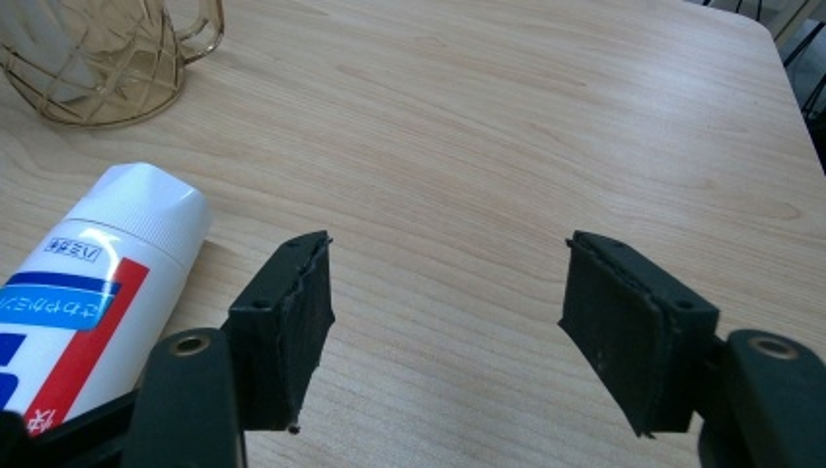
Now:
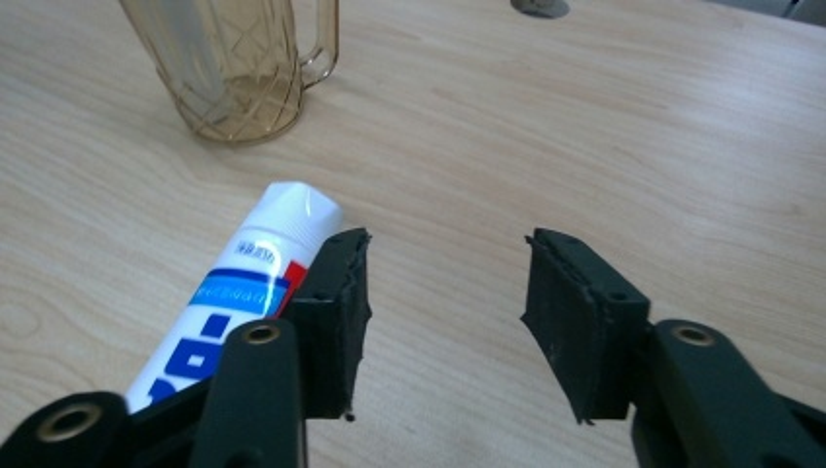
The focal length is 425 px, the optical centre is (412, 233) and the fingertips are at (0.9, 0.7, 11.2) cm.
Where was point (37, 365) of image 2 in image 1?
out of view
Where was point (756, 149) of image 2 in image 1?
[671, 125]
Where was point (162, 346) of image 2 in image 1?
out of view
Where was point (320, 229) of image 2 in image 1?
[170, 219]
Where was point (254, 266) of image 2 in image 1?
[70, 267]
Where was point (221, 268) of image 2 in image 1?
[24, 271]
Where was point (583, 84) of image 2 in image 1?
[500, 62]
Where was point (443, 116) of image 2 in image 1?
[347, 94]
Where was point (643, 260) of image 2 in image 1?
[560, 241]
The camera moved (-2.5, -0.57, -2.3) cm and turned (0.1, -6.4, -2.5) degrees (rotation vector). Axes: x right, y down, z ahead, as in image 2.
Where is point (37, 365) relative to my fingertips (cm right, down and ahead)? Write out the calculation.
Match in image 1: out of view, so can't triangulate
Estimated depth ~ 15.9 cm
Right of the camera = (x - centre x) * depth / focal length = (37 - 412) * 15.9 / 425 = -14.0 cm
Down from the camera = (y - centre y) * depth / focal length = (365 - 233) * 15.9 / 425 = 4.9 cm
From the fingertips = (right, down, depth) - fingertips = (-14.0, 4.9, 15.9) - (0.9, 0.7, 11.2) = (-14.9, 4.2, 4.7) cm
If I closed now, would that point be between the fingertips? no
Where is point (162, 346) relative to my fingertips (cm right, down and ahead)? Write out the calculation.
Match in image 1: out of view, so can't triangulate
Estimated depth ~ 13.6 cm
Right of the camera = (x - centre x) * depth / focal length = (162 - 412) * 13.6 / 425 = -8.0 cm
Down from the camera = (y - centre y) * depth / focal length = (346 - 233) * 13.6 / 425 = 3.6 cm
From the fingertips = (right, down, depth) - fingertips = (-8.0, 3.6, 13.6) - (0.9, 0.7, 11.2) = (-8.9, 2.9, 2.4) cm
If I closed now, would that point be between the fingertips? no
